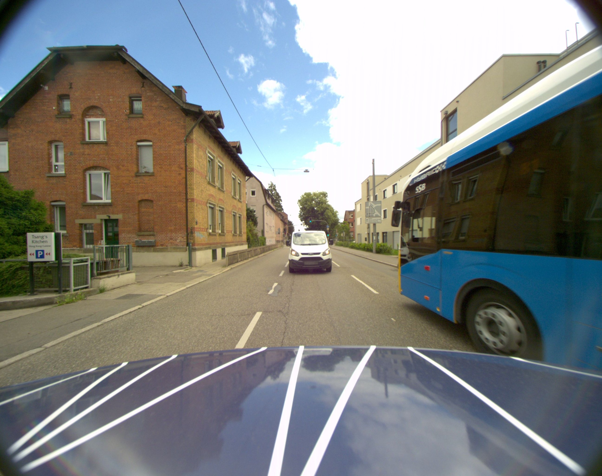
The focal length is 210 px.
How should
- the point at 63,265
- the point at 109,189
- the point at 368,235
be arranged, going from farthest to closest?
the point at 368,235, the point at 109,189, the point at 63,265

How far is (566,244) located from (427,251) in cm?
160

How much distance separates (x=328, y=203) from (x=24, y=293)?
226 feet

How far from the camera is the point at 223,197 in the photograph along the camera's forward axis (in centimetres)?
1610

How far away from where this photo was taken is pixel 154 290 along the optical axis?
7071mm

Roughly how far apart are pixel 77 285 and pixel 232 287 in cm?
418

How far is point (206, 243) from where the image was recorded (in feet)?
43.5

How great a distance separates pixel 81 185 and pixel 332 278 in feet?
47.8

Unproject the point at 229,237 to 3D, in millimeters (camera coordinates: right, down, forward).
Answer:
(-5987, -202, 17358)

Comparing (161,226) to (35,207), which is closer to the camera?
(35,207)

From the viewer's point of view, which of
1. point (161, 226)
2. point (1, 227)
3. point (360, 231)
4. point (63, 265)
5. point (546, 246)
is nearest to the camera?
point (546, 246)

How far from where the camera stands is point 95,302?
5898 mm

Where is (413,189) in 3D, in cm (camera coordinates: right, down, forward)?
(1197, -552, 2279)

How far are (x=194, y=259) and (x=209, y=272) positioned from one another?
151cm

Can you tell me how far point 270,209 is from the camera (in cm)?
4080

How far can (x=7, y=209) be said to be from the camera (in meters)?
6.51

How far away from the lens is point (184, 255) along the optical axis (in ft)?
38.5

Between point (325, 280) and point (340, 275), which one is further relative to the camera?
point (340, 275)

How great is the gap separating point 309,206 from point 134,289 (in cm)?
6155

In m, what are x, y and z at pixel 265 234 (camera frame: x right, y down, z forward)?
(-5.99, -0.98, 34.81)

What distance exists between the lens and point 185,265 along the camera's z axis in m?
11.7

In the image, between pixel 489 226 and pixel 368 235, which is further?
pixel 368 235

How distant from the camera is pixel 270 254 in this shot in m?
24.0
